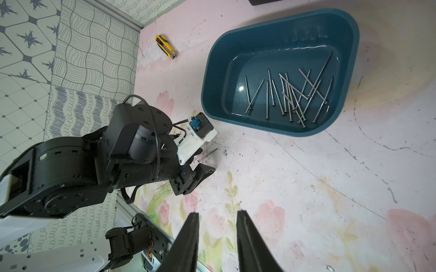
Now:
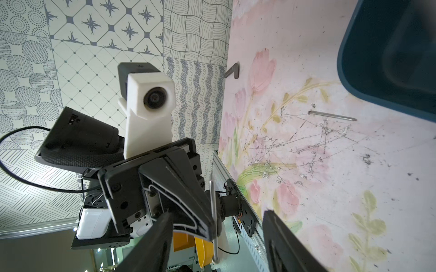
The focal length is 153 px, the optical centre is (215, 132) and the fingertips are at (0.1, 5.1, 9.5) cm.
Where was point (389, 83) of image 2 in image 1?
[225, 112]
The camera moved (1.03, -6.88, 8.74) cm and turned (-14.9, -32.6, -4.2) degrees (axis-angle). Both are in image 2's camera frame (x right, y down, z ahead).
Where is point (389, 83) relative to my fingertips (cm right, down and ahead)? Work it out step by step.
Match in image 1: (225, 112)
Lens distortion: small
Corrected for the turn = (225, 112) rotated by (14.9, 32.6, 4.2) degrees = (338, 62)
Parallax in x = 338 − 389 = -51 px
Pixels from centre = 338 − 215 = 123 px
Depth = (focal length × move right − pixels from centre × move ahead) ÷ parallax = (153 × 1.03 − 123 × 8.74) ÷ (-51) = (157.59 − 1075.02) ÷ (-51) = -917.43 ÷ (-51) = 18.0 cm
Right of the camera ≈ 20.5 cm
Down from the camera ≈ -5.5 cm
From the fingertips = (right, down, depth) − fingertips = (20.5, -5.5, 18.0) − (0.1, 5.1, 9.5) = (20.4, -10.6, 8.5) cm
Would closing now pinch that exact spot? no
